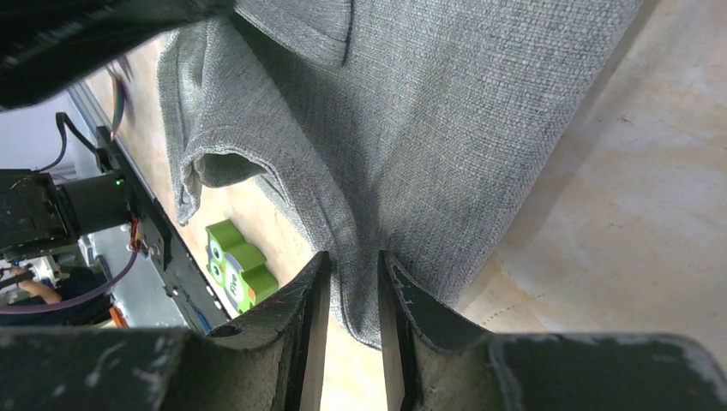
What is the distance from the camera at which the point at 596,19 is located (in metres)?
0.084

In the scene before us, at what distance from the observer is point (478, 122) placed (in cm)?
10.9

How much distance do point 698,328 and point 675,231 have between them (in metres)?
0.026

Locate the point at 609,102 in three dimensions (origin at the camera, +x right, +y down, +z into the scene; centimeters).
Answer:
(6.2, -2.7, 9.3)

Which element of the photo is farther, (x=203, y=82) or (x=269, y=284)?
(x=269, y=284)

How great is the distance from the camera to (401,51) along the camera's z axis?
124mm

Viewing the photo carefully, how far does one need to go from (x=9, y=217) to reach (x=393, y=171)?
0.398 metres

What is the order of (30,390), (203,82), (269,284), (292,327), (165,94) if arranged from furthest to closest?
1. (269,284)
2. (165,94)
3. (203,82)
4. (292,327)
5. (30,390)

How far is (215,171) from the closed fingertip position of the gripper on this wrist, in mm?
78

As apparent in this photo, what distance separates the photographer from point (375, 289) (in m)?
0.155

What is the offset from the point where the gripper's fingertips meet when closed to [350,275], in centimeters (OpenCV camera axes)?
(-0.2, 0.7, 0.1)

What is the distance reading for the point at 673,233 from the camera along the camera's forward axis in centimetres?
9.1

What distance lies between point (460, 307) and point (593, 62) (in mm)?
97

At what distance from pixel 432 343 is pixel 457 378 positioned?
0.016 meters

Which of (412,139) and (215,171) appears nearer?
(412,139)

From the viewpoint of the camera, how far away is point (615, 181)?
9.7 centimetres

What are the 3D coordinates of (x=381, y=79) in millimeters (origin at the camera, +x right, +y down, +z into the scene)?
(7, -47, 134)

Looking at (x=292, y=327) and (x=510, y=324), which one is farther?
(x=510, y=324)

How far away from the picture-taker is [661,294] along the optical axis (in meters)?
0.097

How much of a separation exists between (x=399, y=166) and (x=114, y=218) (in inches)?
16.42

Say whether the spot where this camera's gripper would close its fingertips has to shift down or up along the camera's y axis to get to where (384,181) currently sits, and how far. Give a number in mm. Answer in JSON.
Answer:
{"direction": "up", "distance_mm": 31}

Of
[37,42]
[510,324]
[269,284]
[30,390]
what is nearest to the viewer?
[30,390]

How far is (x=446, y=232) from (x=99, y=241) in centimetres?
85.5

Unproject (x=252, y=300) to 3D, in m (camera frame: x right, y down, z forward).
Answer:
(-0.076, 0.063, 0.251)

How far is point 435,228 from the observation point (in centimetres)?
12.8

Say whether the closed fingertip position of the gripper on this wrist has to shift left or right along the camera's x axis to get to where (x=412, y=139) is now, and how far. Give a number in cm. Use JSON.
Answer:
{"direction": "right", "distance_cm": 2.1}

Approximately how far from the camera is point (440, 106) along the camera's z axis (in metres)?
0.117
